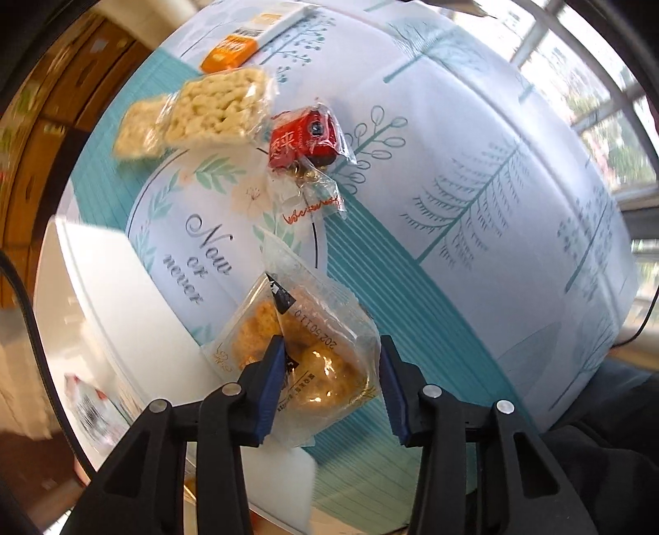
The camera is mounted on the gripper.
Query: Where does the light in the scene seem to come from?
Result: Daylight from the windows at upper right
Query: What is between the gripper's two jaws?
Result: A clear plastic packet with golden-brown food inside is between the jaws.
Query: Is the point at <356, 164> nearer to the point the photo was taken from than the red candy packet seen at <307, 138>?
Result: No
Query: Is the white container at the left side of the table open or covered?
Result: Open
